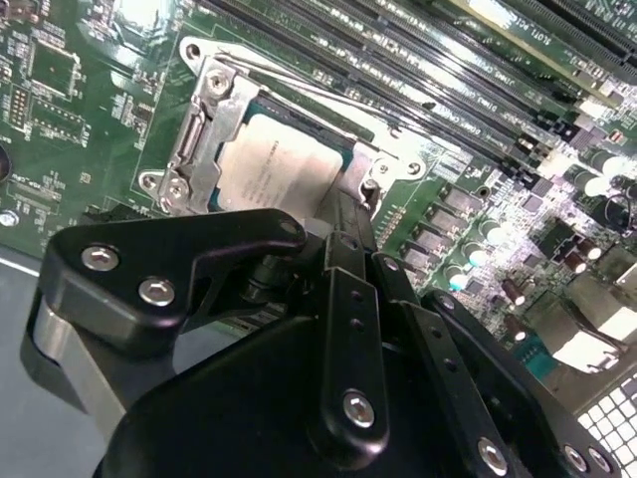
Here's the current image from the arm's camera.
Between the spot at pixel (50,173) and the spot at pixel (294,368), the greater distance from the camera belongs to the spot at pixel (50,173).
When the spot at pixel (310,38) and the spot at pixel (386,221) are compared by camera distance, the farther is the spot at pixel (386,221).
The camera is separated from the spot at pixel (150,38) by 5.5 in.
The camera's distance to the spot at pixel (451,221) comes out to 6.5 in.
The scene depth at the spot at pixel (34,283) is 7.0 in.
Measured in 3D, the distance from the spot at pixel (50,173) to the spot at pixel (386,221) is 5.7 in.
